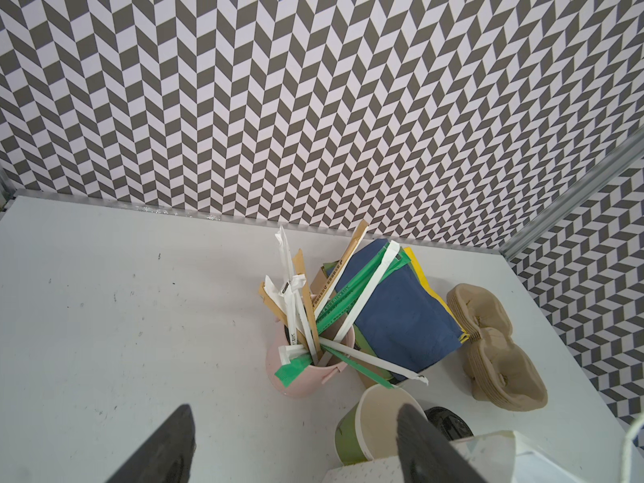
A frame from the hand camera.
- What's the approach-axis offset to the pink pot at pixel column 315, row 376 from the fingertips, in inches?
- about 6.8 in
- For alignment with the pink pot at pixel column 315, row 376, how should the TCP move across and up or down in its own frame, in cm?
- 3.8 cm to the right, 18.1 cm down
